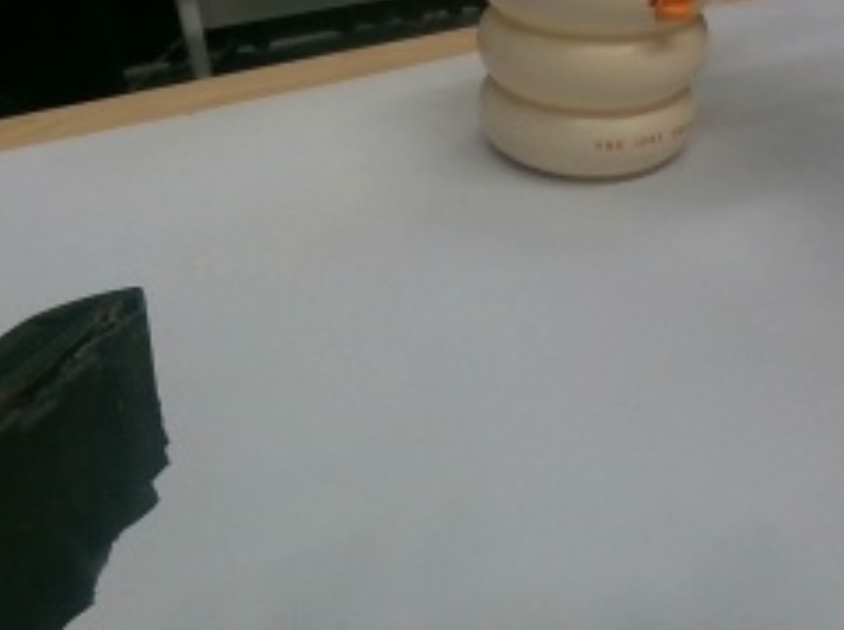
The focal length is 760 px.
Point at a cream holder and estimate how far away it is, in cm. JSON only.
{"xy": [597, 40], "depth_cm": 30.7}
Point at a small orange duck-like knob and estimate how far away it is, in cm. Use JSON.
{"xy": [674, 1], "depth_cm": 29.2}
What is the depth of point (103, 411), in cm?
7.6
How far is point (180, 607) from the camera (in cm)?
18.8
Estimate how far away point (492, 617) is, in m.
0.183
